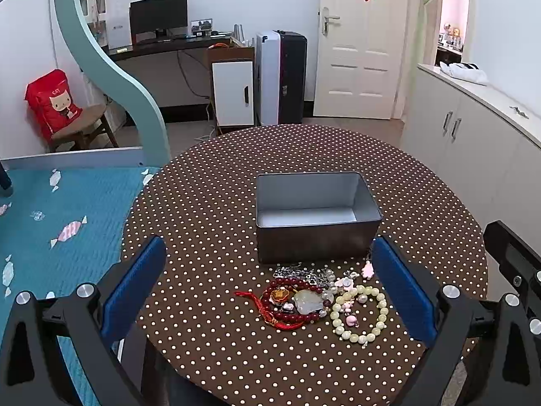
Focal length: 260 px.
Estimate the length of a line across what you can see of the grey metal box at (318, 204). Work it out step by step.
Actual span ≈ 11.6 cm
Edges: (317, 172), (320, 260)
Span in the image = √((320 − 317)² + (260 − 172)²) = 88 px
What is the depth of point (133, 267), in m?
0.081
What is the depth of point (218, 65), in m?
1.519
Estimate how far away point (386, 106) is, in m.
2.274
